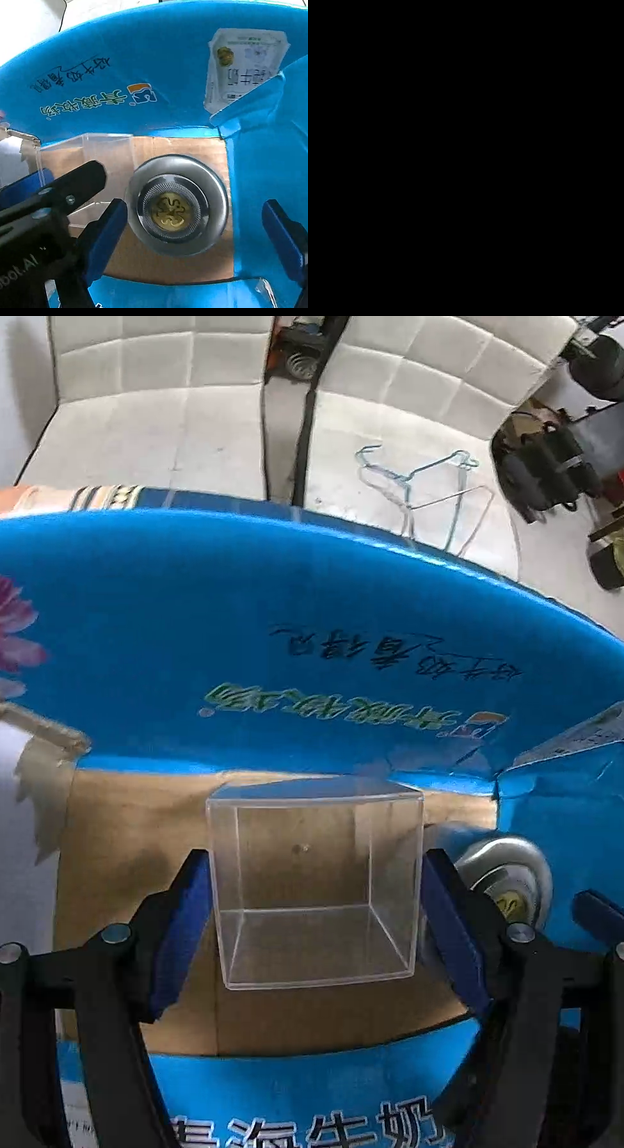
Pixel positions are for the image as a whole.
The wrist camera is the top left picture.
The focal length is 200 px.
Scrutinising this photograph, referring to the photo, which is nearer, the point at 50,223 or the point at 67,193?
the point at 50,223

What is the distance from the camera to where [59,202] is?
91 millimetres

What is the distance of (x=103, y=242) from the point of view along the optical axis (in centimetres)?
8.7

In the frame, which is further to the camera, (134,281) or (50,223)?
(134,281)

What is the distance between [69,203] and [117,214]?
2.7 centimetres

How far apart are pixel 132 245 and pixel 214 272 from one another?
0.288 feet

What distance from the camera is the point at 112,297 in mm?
177

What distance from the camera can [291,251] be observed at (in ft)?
0.204

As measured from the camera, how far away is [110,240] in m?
0.093

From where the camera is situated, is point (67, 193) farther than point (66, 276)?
Yes

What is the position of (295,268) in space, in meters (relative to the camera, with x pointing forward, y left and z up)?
(0.056, -0.055, -0.049)

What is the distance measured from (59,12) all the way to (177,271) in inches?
46.25

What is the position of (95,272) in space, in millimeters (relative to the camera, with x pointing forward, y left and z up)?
(73, 28, -51)

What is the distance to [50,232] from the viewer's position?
0.074m

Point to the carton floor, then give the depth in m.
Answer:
(163,267), 0.184 m

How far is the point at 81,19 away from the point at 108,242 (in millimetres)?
769

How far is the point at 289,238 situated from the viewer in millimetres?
66

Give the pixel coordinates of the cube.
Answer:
(89, 151)

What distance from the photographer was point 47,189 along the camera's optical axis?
0.091 meters
